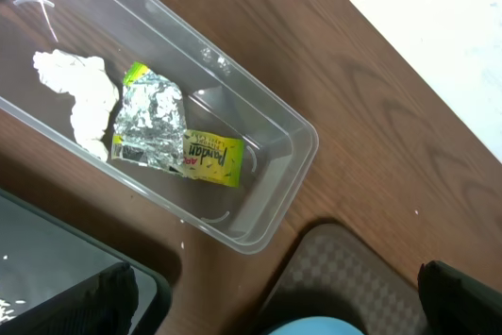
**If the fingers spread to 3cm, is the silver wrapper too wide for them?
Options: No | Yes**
Yes

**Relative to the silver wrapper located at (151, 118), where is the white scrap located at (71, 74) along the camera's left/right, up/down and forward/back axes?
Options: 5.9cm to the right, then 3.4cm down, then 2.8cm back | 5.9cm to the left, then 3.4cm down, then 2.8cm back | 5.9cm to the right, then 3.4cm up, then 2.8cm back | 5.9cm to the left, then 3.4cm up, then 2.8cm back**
5.9cm to the left, then 3.4cm up, then 2.8cm back

